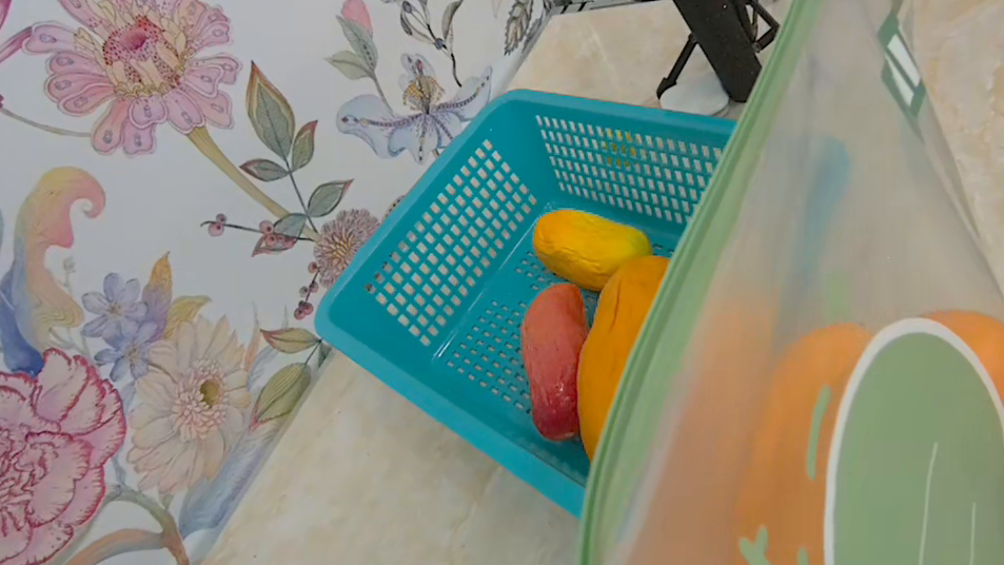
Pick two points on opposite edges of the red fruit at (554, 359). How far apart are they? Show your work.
Physical size ≈ 11.0 cm
Opposite edges: (554, 286), (554, 440)
Apparent size = 440 - 286 = 154 px
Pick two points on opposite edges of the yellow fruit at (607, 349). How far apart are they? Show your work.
Physical size ≈ 11.0 cm
Opposite edges: (580, 420), (643, 257)
Apparent size = sqrt((643 - 580)^2 + (420 - 257)^2) = 175 px
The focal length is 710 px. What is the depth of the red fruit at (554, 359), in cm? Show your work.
Depth = focal length * physical size / apparent size = 710 * 11.0 / 154 = 50.7 cm
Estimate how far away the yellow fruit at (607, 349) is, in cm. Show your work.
Depth = focal length * physical size / apparent size = 710 * 11.0 / 175 = 44.6 cm
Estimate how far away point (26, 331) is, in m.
0.506
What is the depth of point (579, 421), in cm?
46.9
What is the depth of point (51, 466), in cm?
52.0
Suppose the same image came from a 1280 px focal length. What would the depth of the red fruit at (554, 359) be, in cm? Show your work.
Depth = focal length * physical size / apparent size = 1280 * 11.0 / 154 = 91.4 cm
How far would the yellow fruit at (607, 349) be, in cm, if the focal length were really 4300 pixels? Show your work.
Depth = focal length * physical size / apparent size = 4300 * 11.0 / 175 = 270.3 cm
